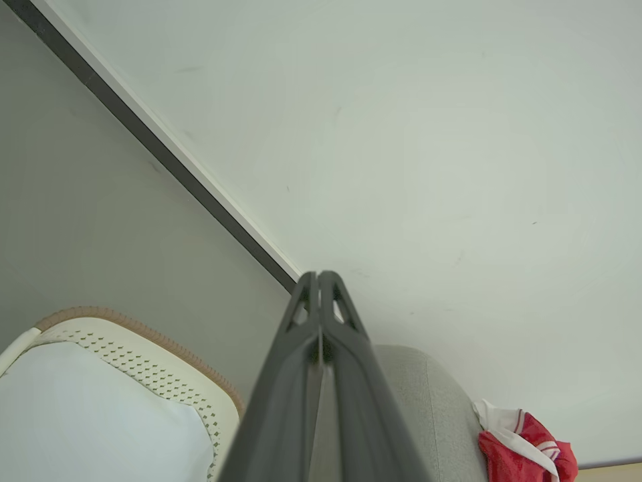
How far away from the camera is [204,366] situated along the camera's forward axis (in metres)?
0.413

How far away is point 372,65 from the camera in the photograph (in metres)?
0.547

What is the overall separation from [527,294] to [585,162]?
1.140ft

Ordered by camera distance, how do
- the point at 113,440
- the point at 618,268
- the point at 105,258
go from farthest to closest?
1. the point at 618,268
2. the point at 105,258
3. the point at 113,440

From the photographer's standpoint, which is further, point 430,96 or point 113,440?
point 430,96

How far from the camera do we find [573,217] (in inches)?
26.41

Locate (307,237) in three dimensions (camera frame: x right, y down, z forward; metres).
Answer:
(-0.033, -0.006, 0.777)

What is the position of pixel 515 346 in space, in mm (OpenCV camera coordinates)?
(561, 305, 933)

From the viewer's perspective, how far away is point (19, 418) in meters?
0.307

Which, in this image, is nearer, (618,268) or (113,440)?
(113,440)

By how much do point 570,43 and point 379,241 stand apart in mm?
467

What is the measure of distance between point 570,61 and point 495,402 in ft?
3.510

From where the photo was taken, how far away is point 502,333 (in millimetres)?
905

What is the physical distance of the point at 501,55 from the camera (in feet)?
1.710

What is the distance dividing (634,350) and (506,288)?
0.464 meters

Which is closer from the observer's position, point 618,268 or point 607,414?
point 618,268

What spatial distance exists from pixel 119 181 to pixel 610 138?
881mm

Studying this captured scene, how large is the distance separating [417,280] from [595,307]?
17.74 inches

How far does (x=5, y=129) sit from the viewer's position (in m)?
0.460

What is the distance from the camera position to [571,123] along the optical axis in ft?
1.861

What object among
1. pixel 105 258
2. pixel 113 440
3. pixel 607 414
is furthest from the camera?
pixel 607 414

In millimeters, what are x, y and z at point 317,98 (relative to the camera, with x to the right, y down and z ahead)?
(-7, -253, 587)

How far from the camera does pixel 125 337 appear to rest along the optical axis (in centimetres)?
36.6
